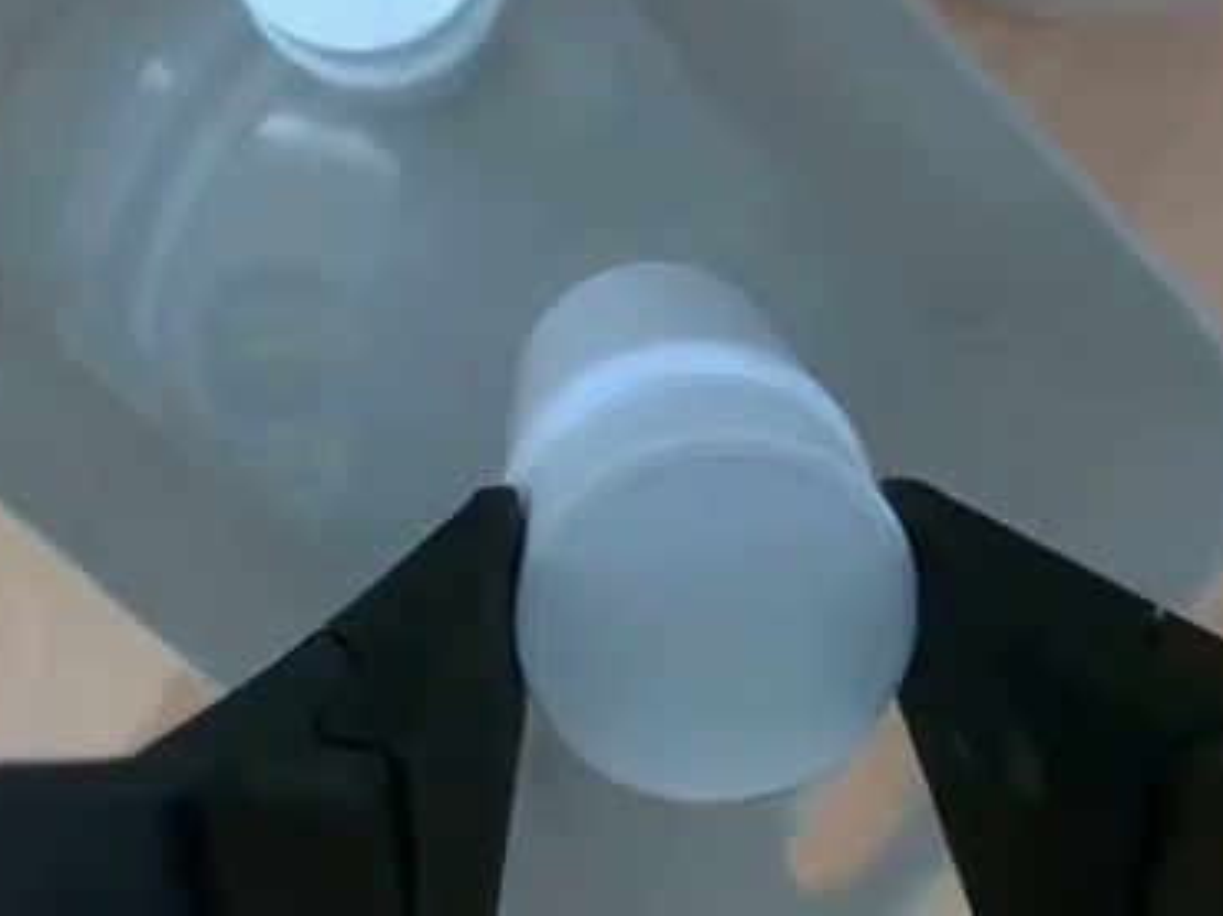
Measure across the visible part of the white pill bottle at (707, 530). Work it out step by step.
Actual size ~ 3.2 cm
Endpoints: (527, 541), (897, 520)
Size in the image = sqrt((897 - 527)**2 + (541 - 520)**2) = 371 px
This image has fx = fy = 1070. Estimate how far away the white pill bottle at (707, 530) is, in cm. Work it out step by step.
Distance from the camera = focal length * actual size / size in the image = 1070 * 3.2 / 371 = 9.2 cm
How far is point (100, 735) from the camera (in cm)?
21.2
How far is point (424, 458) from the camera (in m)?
0.212
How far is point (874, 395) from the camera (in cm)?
21.9
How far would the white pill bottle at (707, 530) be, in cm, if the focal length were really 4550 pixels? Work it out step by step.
Distance from the camera = focal length * actual size / size in the image = 4550 * 3.2 / 371 = 39.2 cm
